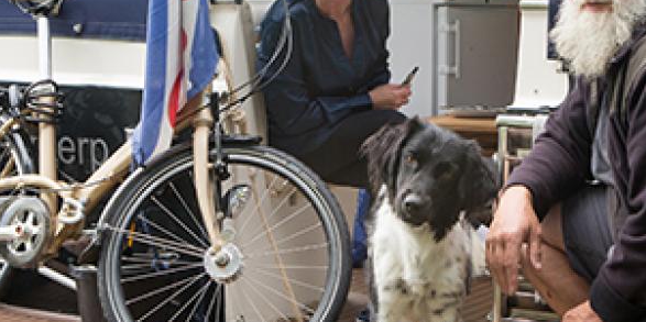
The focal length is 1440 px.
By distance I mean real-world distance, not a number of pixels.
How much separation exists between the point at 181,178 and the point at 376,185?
3.52ft

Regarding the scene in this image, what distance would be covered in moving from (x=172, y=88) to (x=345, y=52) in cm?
79

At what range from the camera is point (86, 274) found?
4.56m

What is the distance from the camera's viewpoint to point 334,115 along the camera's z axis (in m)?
4.77

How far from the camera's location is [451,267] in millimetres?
3572

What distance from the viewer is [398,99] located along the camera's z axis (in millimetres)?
4879

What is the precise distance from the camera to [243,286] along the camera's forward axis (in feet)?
15.4

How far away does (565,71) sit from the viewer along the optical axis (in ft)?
13.0

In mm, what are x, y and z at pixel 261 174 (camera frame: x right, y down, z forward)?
(-200, 43, 4694)

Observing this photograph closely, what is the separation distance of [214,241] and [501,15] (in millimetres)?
2163

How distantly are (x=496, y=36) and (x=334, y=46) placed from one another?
1300 millimetres

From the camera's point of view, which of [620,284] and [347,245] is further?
[347,245]

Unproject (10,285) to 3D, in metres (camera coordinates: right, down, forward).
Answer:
(-1.05, 0.42, 4.88)

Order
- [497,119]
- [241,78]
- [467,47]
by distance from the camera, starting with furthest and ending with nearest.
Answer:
[467,47]
[241,78]
[497,119]

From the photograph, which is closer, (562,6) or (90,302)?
(562,6)

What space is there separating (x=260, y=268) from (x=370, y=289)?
118cm

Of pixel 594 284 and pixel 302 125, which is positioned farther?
pixel 302 125

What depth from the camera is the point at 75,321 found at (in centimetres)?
508

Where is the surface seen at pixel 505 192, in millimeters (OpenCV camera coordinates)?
(445, 78, 3507)

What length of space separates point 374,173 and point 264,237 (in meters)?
1.22

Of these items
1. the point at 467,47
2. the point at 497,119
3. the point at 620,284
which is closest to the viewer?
the point at 620,284

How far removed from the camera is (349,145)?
4.79 meters

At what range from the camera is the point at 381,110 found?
4.84 m
